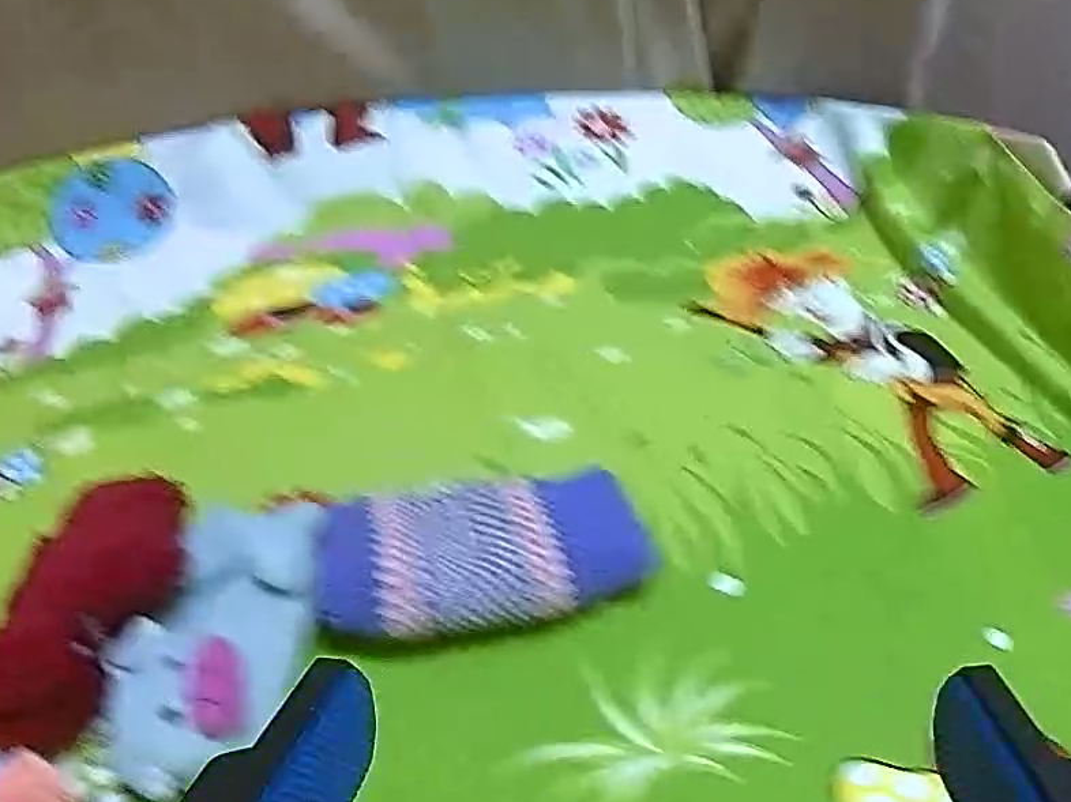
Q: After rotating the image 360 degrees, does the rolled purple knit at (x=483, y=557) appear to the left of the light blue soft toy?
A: No.
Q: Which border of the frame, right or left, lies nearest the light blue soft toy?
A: Left.
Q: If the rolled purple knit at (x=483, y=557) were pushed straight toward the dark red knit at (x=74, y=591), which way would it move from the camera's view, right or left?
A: Left.
